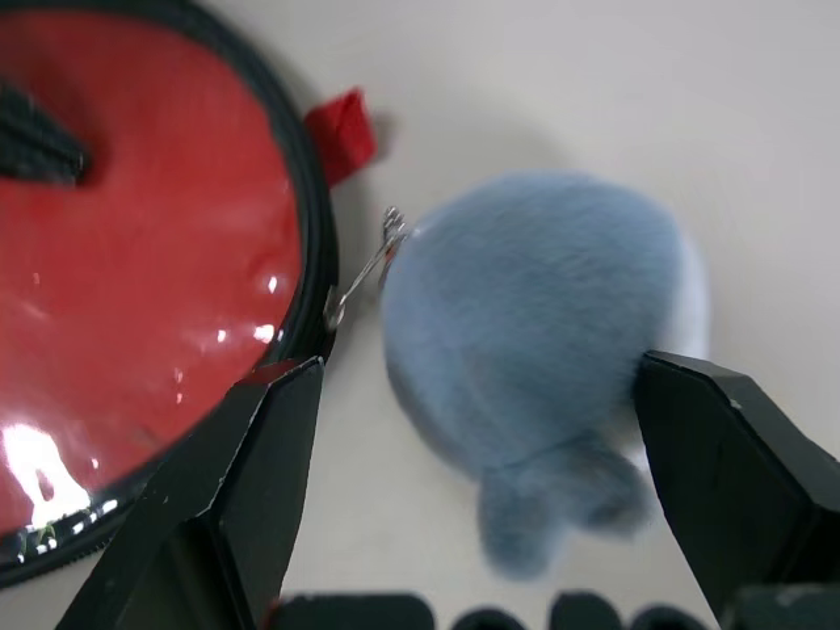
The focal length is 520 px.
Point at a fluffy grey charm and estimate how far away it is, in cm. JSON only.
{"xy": [551, 340], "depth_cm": 9.3}
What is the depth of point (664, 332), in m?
0.10
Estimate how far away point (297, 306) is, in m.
0.14
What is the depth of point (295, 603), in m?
0.05
